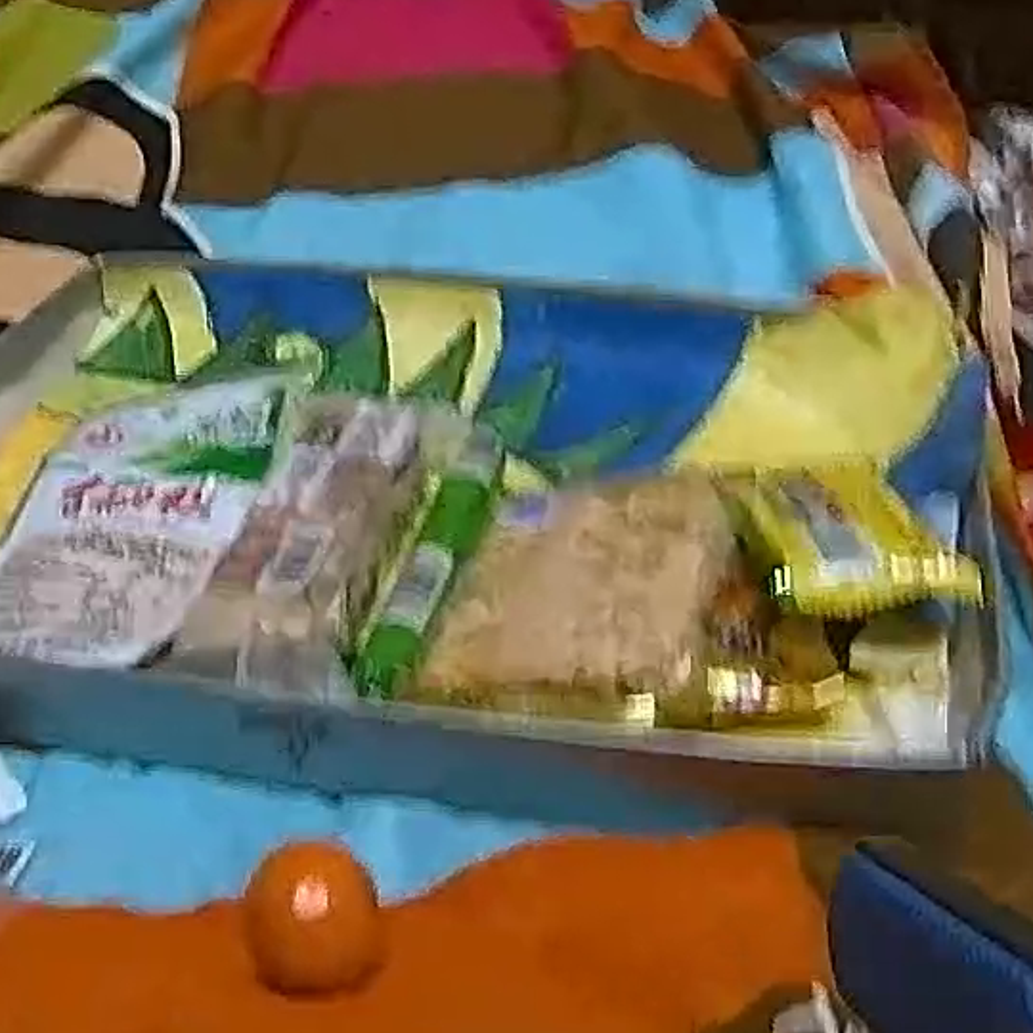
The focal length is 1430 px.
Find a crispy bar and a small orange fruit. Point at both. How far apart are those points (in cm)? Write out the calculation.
Crispy bar: pixel (592, 605), depth ≈ 37.8 cm
Small orange fruit: pixel (314, 915), depth ≈ 29.4 cm
Offset in the image plane ≈ 9.3 cm
Depth offset = 37.8 - 29.4 = 8.4 cm
Straight-line distance = sqrt(offset in the image plane^2 + depth offset^2) = sqrt(9.3^2 + 8.4^2) = 12.5 cm
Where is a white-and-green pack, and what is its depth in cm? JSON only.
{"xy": [142, 509], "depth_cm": 46.4}
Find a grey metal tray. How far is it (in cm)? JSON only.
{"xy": [352, 748], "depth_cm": 34.7}
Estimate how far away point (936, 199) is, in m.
0.57
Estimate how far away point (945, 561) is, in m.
0.36
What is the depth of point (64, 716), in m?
0.38
